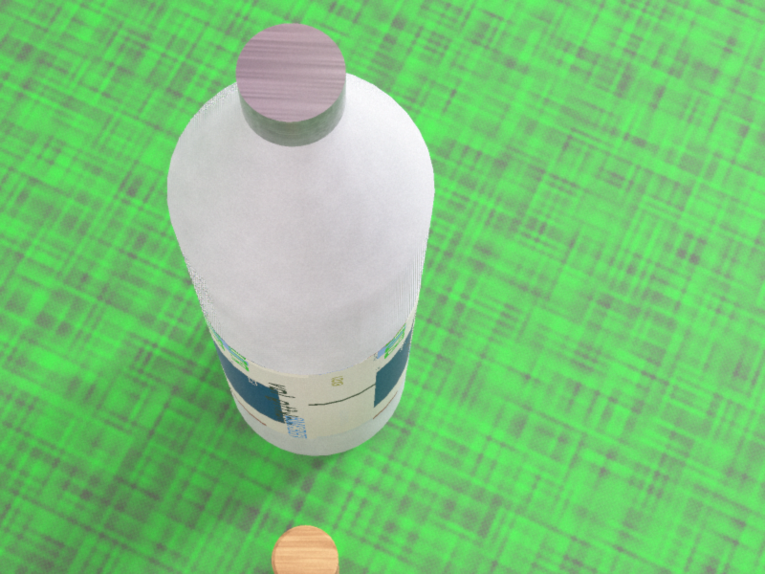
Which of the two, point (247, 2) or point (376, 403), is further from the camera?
point (247, 2)

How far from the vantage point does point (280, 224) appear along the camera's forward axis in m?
0.390

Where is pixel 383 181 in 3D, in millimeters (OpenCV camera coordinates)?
(0, -32, 398)

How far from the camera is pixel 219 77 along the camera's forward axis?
27.52 inches

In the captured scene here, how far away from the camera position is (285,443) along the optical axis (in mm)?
619

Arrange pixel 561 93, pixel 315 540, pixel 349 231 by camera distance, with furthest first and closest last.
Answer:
pixel 561 93 → pixel 315 540 → pixel 349 231

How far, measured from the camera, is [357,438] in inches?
24.39

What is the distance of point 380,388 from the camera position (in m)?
0.554

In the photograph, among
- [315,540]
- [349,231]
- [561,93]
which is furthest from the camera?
[561,93]

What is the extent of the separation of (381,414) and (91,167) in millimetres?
208

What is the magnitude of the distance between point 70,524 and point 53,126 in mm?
210

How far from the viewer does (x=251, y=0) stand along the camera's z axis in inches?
28.13

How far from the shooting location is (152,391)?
0.643 m

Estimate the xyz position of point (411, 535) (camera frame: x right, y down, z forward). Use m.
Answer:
(0.014, 0.119, 0.624)

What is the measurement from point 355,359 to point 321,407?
6.2 centimetres

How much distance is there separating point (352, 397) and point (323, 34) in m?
0.213

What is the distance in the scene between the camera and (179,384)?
0.645 meters

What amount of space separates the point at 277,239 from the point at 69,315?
0.955ft

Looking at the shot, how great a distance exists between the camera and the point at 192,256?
418mm

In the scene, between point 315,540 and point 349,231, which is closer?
point 349,231

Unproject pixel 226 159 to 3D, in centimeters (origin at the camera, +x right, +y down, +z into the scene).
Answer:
(-4.6, -3.8, 38.7)

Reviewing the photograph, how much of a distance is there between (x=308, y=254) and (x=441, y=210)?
0.286 metres

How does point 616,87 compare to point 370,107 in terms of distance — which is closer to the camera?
point 370,107
